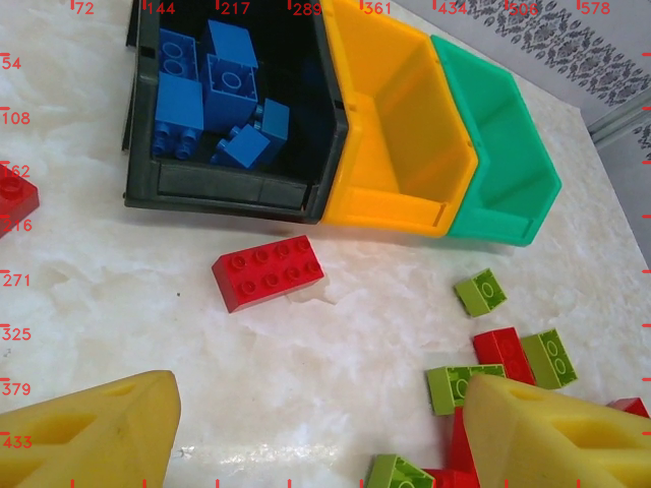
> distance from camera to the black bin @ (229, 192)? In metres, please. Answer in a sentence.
The range from the camera to the black bin @ (229, 192) is 0.234m.
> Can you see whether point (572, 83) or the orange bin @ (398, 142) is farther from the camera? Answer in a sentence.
Seen from the camera, of point (572, 83) and the orange bin @ (398, 142) the further one is point (572, 83).
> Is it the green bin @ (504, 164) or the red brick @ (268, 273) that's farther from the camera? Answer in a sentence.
For the green bin @ (504, 164) versus the red brick @ (268, 273), the deeper object is the green bin.
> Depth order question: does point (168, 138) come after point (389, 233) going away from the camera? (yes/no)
no
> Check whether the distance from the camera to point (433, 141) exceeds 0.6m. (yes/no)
no
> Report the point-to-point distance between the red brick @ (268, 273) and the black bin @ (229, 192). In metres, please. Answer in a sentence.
The Euclidean distance from the red brick @ (268, 273) to the black bin @ (229, 192) measures 0.053m.
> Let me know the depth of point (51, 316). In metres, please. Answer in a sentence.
Along the camera's viewing axis, point (51, 316) is 0.196m out.
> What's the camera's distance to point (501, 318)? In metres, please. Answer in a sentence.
Along the camera's viewing axis, point (501, 318) is 0.372m out.
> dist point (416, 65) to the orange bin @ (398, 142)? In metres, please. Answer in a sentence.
Between point (416, 65) and the orange bin @ (398, 142), the distance is 0.069m.
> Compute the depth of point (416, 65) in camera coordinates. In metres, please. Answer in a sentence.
The camera sees point (416, 65) at a depth of 0.357m.
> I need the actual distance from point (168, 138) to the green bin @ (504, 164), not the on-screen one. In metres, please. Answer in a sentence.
Going straight from point (168, 138) to the green bin @ (504, 164) covers 0.331m.
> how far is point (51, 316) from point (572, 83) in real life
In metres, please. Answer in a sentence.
Measured point to point, point (572, 83) and point (51, 316) are 0.805m apart.
